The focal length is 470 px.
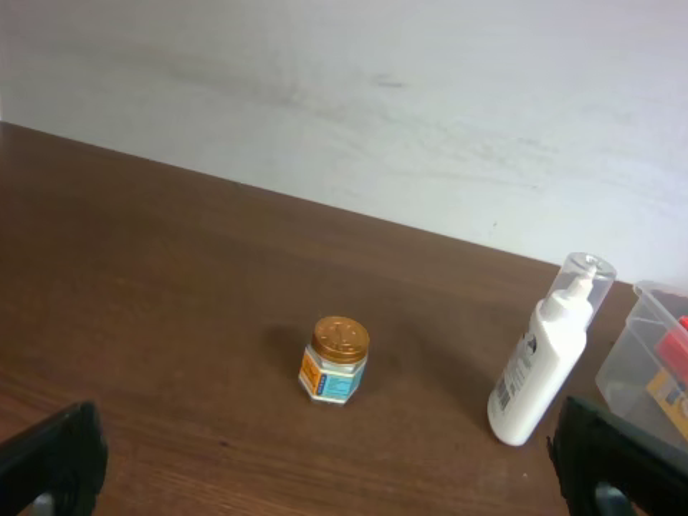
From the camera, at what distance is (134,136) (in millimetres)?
630

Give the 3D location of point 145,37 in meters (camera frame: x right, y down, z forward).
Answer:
(-0.247, -0.273, 0.570)

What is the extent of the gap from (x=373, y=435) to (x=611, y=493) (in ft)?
0.79

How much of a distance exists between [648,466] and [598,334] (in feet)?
1.56

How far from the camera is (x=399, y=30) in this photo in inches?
20.72

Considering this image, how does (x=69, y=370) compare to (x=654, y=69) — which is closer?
(x=69, y=370)

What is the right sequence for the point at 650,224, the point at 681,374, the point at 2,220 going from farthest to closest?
the point at 650,224 > the point at 2,220 > the point at 681,374

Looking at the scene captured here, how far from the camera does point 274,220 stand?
559mm

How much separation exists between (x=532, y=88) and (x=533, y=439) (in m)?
0.39

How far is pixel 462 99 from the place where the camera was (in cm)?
55.0

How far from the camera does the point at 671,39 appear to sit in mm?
495

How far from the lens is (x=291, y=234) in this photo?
0.53 meters

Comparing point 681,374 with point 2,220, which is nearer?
point 681,374

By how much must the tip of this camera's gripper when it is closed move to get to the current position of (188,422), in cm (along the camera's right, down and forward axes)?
(-9.4, 6.8, 19.1)

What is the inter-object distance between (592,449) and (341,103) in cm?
53.9

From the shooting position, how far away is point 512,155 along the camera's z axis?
57.2 cm

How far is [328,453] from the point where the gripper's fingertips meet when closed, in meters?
0.21

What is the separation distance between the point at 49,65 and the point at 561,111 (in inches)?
25.60

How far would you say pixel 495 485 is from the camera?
0.30 metres

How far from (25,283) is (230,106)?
0.33m

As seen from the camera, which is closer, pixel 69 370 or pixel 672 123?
pixel 69 370

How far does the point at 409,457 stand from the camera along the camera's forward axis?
0.30 meters

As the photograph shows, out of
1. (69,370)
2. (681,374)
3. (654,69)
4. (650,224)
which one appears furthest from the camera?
(650,224)

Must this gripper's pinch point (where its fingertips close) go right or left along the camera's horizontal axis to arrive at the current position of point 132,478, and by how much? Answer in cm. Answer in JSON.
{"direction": "left", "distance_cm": 11.2}

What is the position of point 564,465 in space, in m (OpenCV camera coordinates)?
(0.044, 0.041, 0.092)

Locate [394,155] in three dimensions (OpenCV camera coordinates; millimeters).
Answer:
(64, -130, 592)

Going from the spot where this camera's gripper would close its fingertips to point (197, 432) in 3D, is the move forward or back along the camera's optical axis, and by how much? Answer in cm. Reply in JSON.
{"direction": "forward", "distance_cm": 18.6}
